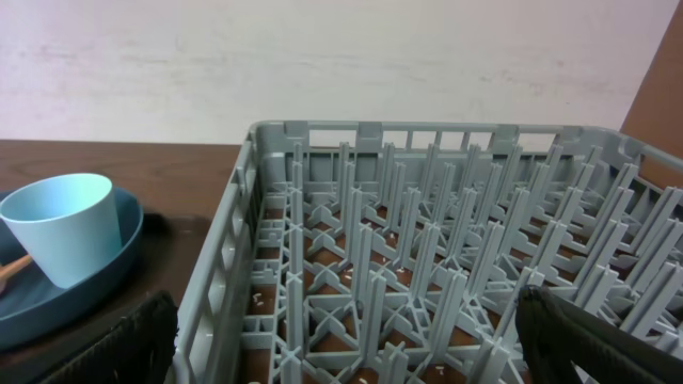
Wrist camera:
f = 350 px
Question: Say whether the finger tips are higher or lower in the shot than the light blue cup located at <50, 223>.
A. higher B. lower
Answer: B. lower

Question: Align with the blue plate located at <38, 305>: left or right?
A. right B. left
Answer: B. left

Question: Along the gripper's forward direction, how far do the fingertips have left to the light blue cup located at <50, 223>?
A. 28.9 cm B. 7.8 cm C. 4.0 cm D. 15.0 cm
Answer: D. 15.0 cm

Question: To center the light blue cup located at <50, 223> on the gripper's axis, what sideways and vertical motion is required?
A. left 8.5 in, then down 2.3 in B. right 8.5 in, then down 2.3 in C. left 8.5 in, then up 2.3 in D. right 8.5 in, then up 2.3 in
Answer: A. left 8.5 in, then down 2.3 in

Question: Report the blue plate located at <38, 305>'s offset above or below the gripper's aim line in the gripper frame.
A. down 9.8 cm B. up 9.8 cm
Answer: A. down 9.8 cm

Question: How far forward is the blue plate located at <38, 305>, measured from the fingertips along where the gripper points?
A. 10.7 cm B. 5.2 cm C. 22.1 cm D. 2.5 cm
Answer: A. 10.7 cm

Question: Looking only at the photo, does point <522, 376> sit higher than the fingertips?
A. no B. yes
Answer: A. no

